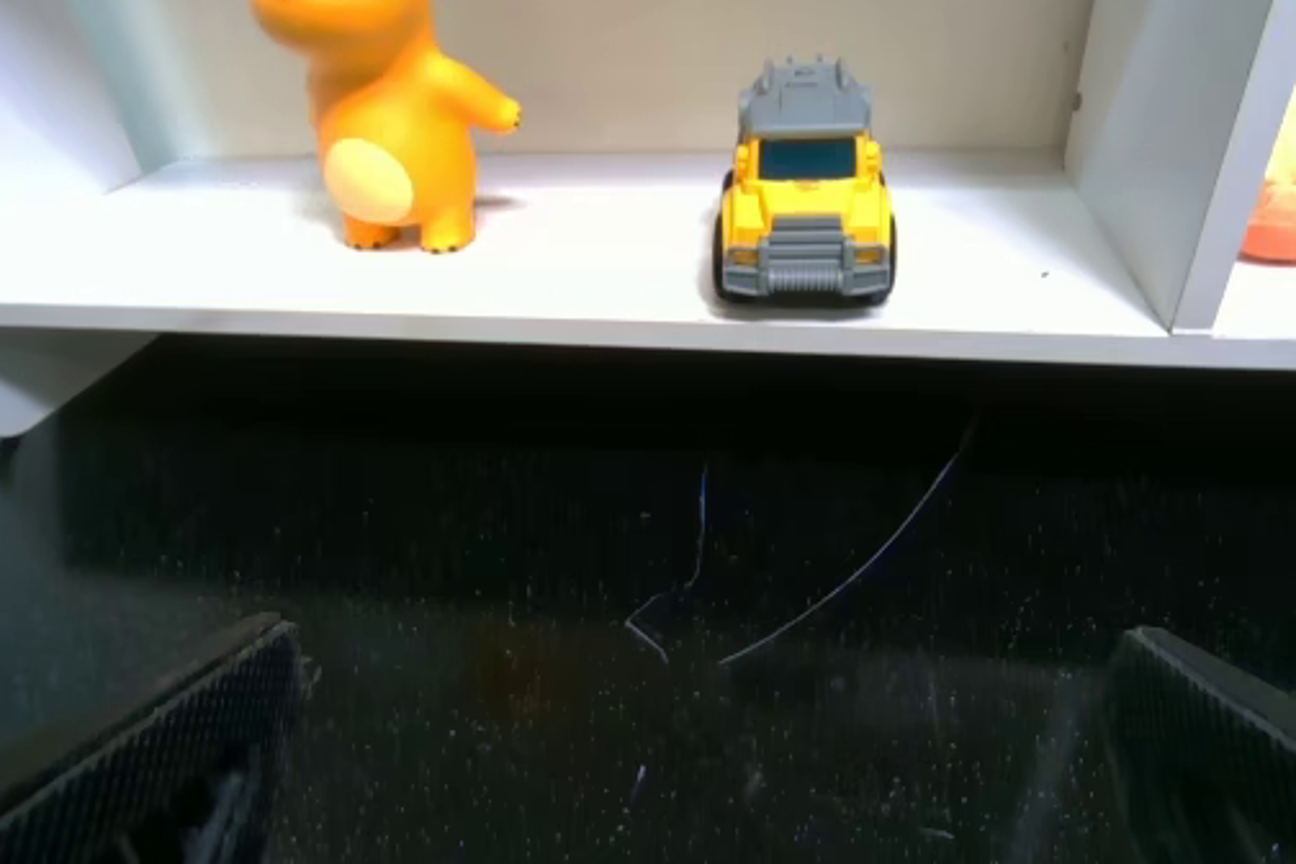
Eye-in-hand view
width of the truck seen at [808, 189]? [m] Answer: Around 0.053 metres.
